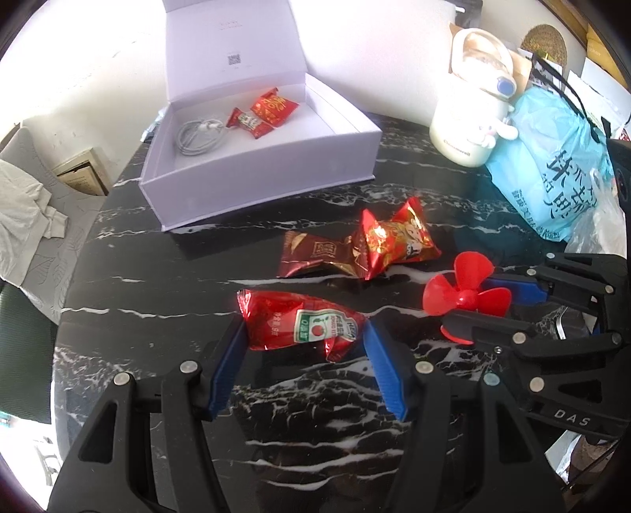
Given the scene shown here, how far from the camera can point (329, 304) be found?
0.379 feet

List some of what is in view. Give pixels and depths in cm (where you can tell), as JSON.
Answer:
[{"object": "red-gold snack packet", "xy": [393, 240], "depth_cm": 16.1}, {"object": "red ketchup packet", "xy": [300, 323], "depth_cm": 10.6}, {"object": "black marble table", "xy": [157, 295], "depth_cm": 16.9}, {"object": "light blue bag", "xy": [552, 177]}, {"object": "coiled white cable", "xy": [196, 136]}, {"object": "brown sweet packet", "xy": [316, 253], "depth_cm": 17.8}]

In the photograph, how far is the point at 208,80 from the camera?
0.900ft

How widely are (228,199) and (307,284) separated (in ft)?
0.342

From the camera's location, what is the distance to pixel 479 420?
0.047m

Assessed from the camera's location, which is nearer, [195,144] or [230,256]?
[230,256]

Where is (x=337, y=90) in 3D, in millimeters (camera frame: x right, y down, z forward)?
(48, -261, 323)

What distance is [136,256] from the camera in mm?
189

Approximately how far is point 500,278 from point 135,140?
88.3cm

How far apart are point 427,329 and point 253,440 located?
143 mm

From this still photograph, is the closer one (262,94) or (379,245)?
(379,245)

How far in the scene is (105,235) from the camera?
0.204 metres

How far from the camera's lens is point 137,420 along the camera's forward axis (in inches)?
1.90

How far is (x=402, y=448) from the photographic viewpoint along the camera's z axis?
0.111 m

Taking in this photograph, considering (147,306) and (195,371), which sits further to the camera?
(147,306)

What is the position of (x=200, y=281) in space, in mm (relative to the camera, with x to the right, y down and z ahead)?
(-84, 22, 177)

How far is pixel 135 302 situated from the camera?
0.164 m

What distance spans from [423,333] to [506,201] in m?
0.238
